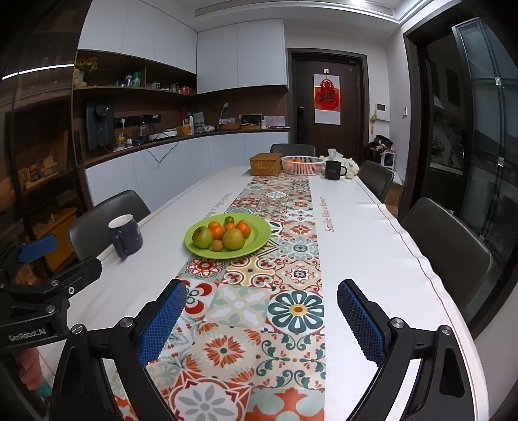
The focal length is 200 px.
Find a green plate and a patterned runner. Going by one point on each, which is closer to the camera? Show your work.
Green plate: pixel (261, 230), depth ≈ 50.7 cm
Patterned runner: pixel (243, 353), depth ≈ 23.2 cm
Depths: 23.2 < 50.7
Answer: patterned runner
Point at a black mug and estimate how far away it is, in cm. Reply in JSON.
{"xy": [125, 231], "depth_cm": 41.2}
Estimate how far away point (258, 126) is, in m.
2.026
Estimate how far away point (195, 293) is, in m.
0.334
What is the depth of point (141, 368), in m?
0.045
